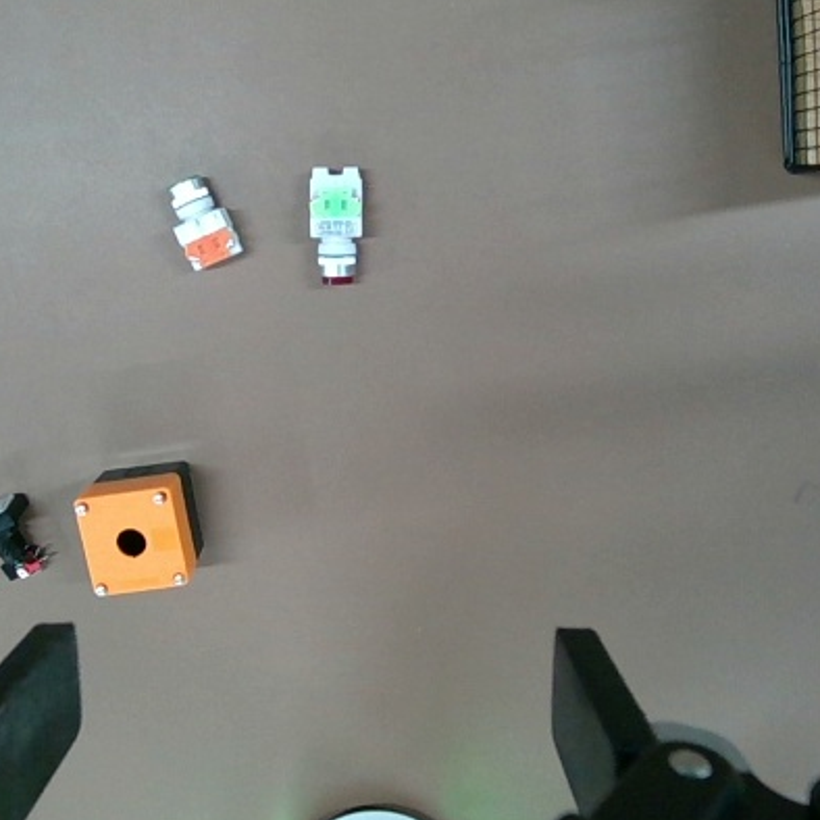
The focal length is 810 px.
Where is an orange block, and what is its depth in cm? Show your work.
Location: (136, 515)
Endpoints: (129, 469), (149, 590)
Size in pixels = sqrt((149 - 129)^2 + (590 - 469)^2) = 123 px
True size ≈ 9.1 cm
Distance from the camera = focal length * true size / size in pixels = 810 * 9.1 / 123 = 59.9 cm
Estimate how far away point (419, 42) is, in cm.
57.3
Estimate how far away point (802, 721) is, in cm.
68.8
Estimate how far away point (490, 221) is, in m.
0.599
